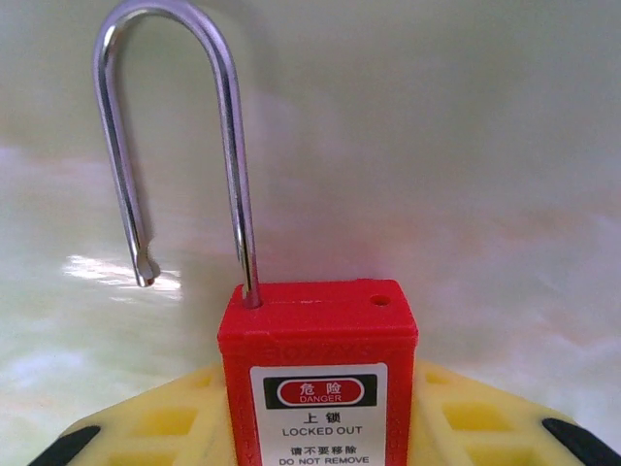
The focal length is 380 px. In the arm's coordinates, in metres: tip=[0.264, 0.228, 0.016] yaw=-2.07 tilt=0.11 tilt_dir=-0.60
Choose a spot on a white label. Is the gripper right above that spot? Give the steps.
White label: at (320, 427)
Where the gripper would land: (320, 381)
Offset right in the image ≈ 0.000 m
Offset up in the image ≈ 0.001 m
Image right, in the arm's axes = (cos(yaw), sin(yaw)) = (cos(-2.07), sin(-2.07)) = (-0.479, -0.878)
Image up, in the arm's axes = (-sin(yaw), cos(yaw)) = (0.878, -0.479)
Move = offset right · image right + offset up · image up = 0.000 · (-0.479, -0.878) + 0.001 · (0.878, -0.479) = (0.001, 0.000) m
Goal = tip + move = (0.264, 0.228) + (0.001, 0.000) = (0.265, 0.228) m
Length of the move = √(0.001² + 0.000²) = 0.001 m
Lined up (within 0.02 m)? 0.001 < 0.02, so yes
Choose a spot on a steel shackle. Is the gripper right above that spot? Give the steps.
Steel shackle: at (233, 132)
Where the gripper would land: (320, 381)
Offset right in the image ≈ -0.016 m
Offset up in the image ≈ 0.060 m
Image right, in the arm's axes = (cos(yaw), sin(yaw)) = (cos(-2.07), sin(-2.07)) = (-0.479, -0.878)
Image up, in the arm's axes = (-sin(yaw), cos(yaw)) = (0.878, -0.479)
Move = offset right · image right + offset up · image up = -0.016 · (-0.479, -0.878) + 0.060 · (0.878, -0.479) = (0.060, -0.015) m
Goal = tip + move = (0.264, 0.228) + (0.060, -0.015) = (0.324, 0.213) m
Length of the move = √(0.060² + (-0.015)²) = 0.062 m
Lined up (within 0.02 m)? 0.062 ≥ 0.02, so no
